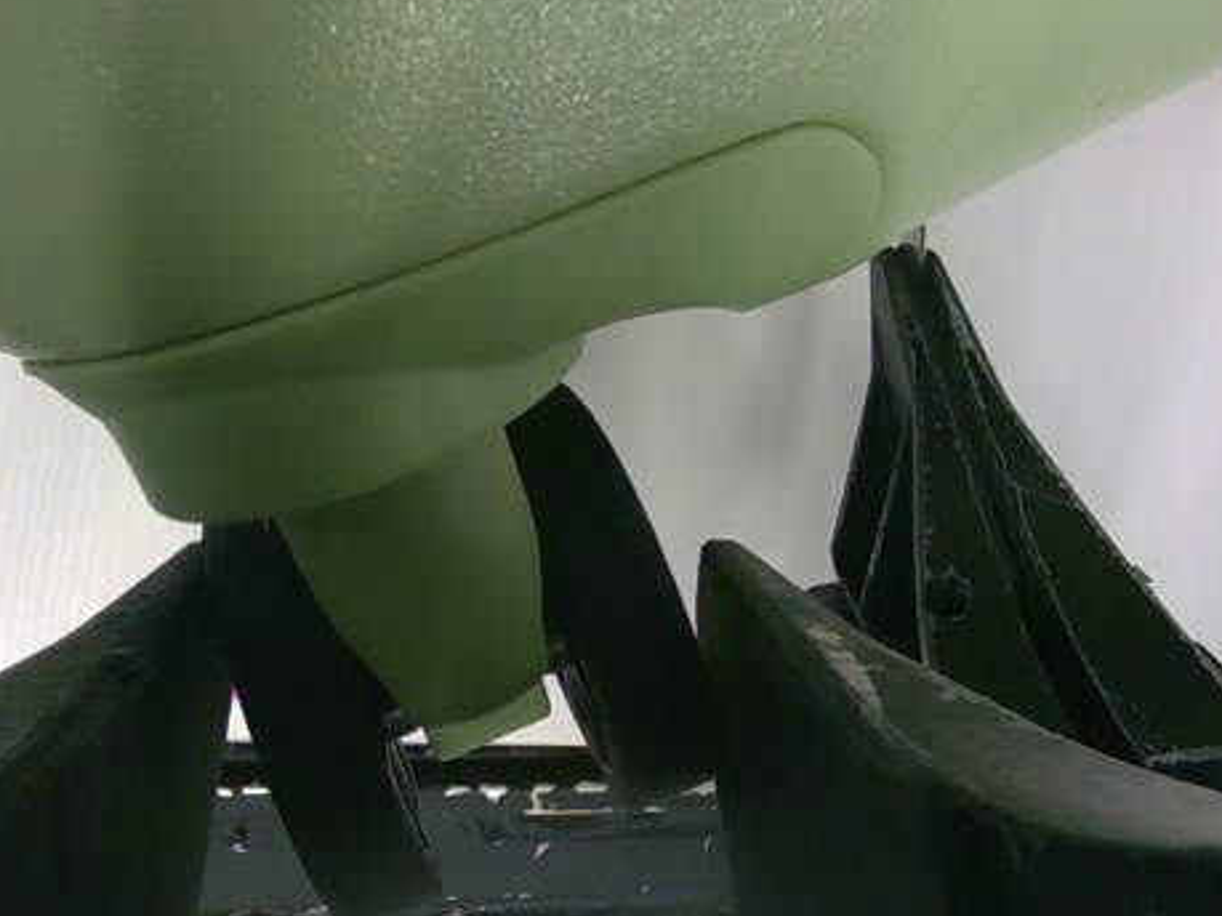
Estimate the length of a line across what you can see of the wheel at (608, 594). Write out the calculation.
True size ≈ 1.5 cm
Opposite edges: (548, 615), (669, 574)
Size in pixels = √((669 - 548)² + (615 - 574)²) = 128 px
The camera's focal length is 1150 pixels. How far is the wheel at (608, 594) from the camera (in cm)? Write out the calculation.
Distance from the camera = focal length · true size / size in pixels = 1150 · 1.5 / 128 = 13.5 cm
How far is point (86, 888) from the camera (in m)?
0.091
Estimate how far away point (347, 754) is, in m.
0.119
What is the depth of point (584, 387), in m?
0.336
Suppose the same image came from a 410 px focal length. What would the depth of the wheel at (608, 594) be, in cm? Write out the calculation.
Distance from the camera = focal length · true size / size in pixels = 410 · 1.5 / 128 = 4.8 cm
